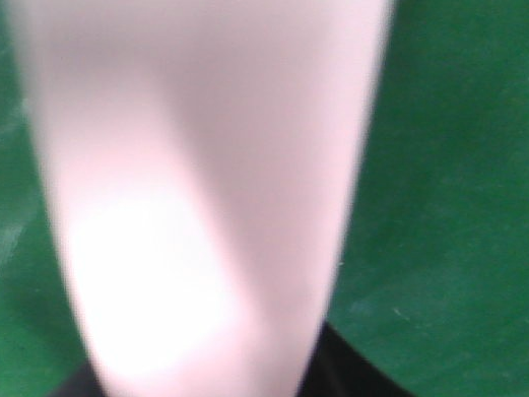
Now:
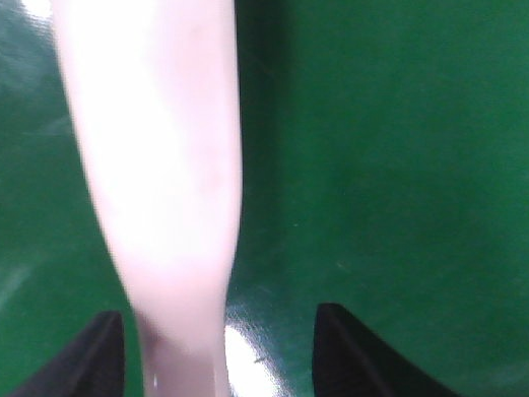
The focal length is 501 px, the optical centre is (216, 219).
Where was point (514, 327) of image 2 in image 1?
out of view
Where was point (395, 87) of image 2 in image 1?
[506, 79]
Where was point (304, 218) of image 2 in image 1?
[353, 254]
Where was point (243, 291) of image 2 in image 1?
hidden
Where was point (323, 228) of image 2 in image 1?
[378, 266]
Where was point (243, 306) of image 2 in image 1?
hidden
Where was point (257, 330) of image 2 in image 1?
hidden
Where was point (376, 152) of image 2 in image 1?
[465, 170]
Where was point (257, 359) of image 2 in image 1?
out of view
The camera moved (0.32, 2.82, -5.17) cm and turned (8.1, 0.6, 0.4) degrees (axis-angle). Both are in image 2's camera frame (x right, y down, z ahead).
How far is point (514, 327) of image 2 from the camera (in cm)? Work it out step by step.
Same point in image 1: out of view, so can't triangulate
Depth by eye ≈ 20.1 cm
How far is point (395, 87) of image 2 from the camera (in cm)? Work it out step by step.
Same point in image 1: (506, 79)
Lens distortion: small
Corrected for the turn = (506, 79) rotated by (-8.1, -0.6, -0.4) degrees = (490, 152)
Shift in x = 490 − 395 = 95 px
Pixels from centre = 490 − 216 = 274 px
Depth = (focal length × move right − pixels from centre × move ahead) / shift = (501 × 0.32 − 274 × (-5.17)) / 95 = (160.32 − (-1416.58)) / 95 = 1576.9 / 95 = 16.6 cm
